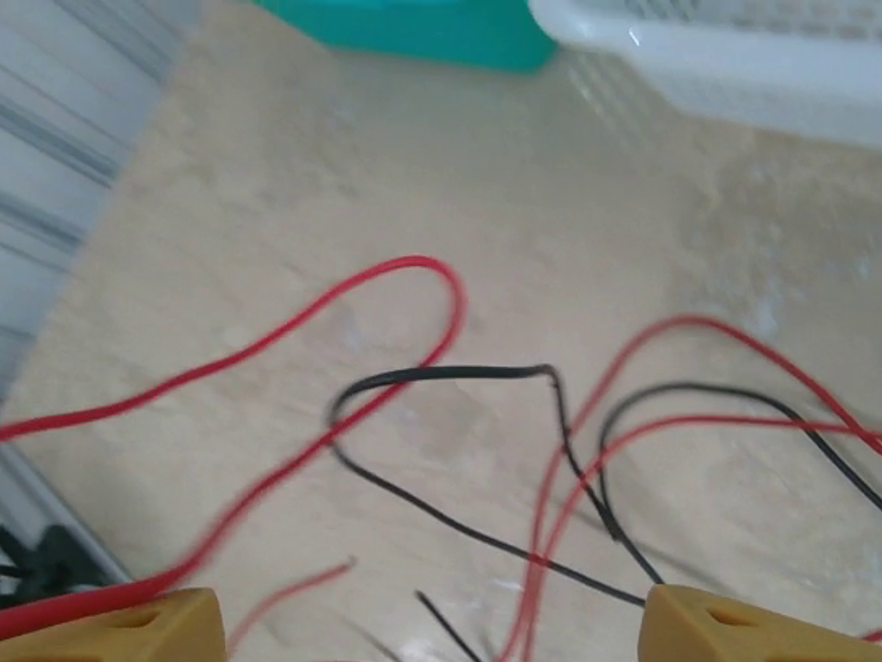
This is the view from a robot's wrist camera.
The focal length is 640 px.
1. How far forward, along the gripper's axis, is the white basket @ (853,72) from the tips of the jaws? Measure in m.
Roughly 0.141 m ahead of the tips.
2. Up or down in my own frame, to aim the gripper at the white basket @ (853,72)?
It's up in the gripper's frame.
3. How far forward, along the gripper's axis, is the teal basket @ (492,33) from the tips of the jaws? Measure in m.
Roughly 0.303 m ahead of the tips.
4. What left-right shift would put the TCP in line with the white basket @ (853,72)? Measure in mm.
It comes to 123 mm to the right.
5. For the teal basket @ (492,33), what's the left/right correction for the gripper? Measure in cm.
About 2.9 cm to the right, I think.
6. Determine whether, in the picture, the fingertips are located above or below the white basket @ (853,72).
The fingertips appear below the white basket @ (853,72) in the picture.
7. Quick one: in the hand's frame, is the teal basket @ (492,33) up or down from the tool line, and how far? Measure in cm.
You'd move 8.7 cm up.
